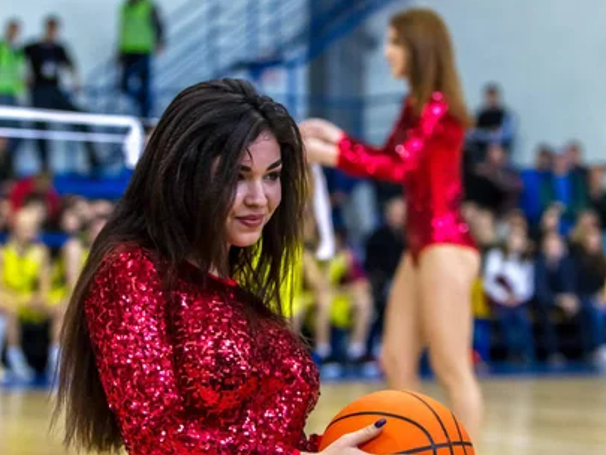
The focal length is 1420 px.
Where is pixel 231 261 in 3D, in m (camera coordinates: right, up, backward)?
(-0.13, -0.06, -2.63)

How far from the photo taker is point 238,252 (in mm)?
2636

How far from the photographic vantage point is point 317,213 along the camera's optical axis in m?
5.55

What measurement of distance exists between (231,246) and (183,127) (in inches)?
12.1

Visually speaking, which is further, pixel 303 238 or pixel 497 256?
pixel 497 256

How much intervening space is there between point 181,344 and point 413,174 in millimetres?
3047

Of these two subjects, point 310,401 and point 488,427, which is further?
point 488,427

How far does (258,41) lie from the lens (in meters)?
19.2

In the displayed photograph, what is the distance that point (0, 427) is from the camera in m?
8.01

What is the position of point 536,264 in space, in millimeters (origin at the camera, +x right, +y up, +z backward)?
(2234, -351, -13655)

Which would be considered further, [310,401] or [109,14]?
[109,14]

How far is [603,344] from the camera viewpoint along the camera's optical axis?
14.2 m

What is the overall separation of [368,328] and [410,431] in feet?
34.8

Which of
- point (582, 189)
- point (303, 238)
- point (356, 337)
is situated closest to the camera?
point (303, 238)

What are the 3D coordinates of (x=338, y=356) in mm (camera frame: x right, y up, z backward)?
(328, -1184, -12988)

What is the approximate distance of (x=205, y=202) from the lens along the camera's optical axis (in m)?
2.38

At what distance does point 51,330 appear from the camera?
11.5 metres

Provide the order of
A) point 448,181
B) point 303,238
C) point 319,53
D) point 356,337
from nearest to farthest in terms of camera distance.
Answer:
point 303,238 < point 448,181 < point 356,337 < point 319,53

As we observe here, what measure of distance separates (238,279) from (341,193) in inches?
528

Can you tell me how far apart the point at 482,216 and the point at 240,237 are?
1103 cm

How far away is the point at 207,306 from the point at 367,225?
16044mm

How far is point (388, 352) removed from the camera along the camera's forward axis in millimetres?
5339

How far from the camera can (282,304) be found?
275 centimetres
